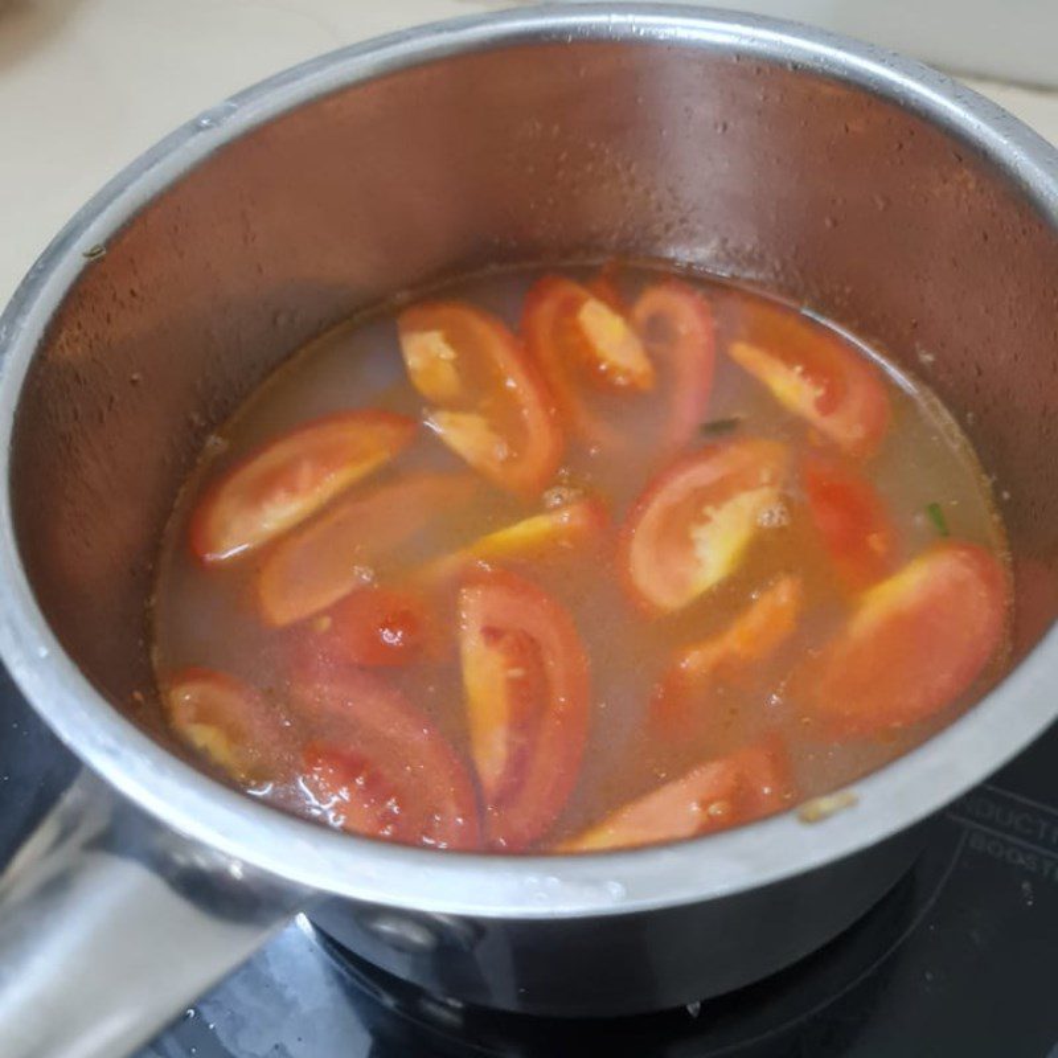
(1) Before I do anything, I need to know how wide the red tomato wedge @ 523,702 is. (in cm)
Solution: 2.2 cm.
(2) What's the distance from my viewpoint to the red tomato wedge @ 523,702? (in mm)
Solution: 372 mm.
